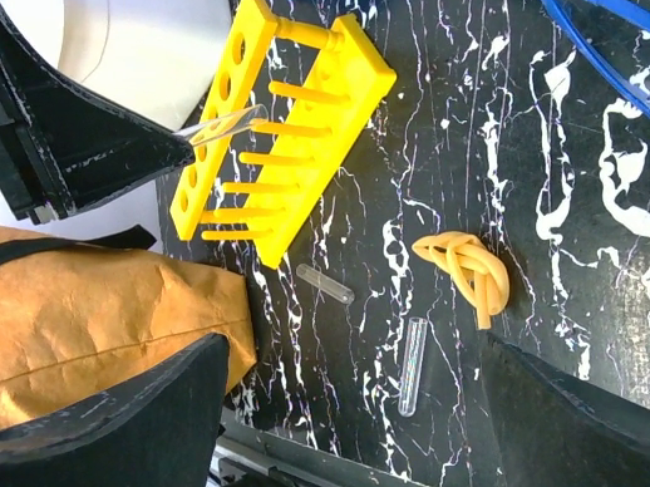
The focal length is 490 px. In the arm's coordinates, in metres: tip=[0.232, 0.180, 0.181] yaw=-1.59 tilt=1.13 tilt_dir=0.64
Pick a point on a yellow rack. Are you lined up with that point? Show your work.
Yellow rack: at (349, 78)
Where the gripper would land if lowered straight down: (617, 307)
Gap right in the image ≈ -0.191 m
Gap up in the image ≈ 0.161 m
Image right, in the arm's axes = (cos(yaw), sin(yaw)) = (cos(-1.59), sin(-1.59)) = (-0.019, -1.000)
Image up, in the arm's axes = (-sin(yaw), cos(yaw)) = (1.000, -0.019)
Move = gap right · image right + gap up · image up = -0.191 · (-0.019, -1.000) + 0.161 · (1.000, -0.019) = (0.165, 0.188) m
Target = tip + move = (0.232, 0.180) + (0.165, 0.188) = (0.397, 0.368) m
Length of the move = √(0.165² + 0.188²) = 0.250 m
Lined up (within 0.02 m)? 0.250 ≥ 0.02, so no
